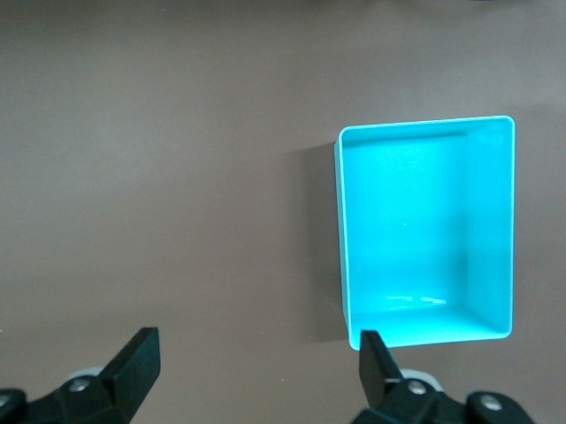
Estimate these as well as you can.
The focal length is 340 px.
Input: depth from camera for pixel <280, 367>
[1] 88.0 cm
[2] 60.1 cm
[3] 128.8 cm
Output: 2
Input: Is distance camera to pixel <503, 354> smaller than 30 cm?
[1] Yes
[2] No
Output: 2
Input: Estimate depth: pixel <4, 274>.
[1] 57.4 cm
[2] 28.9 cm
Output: 1
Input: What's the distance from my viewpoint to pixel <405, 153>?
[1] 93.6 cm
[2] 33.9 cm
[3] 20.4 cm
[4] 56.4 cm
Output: 4
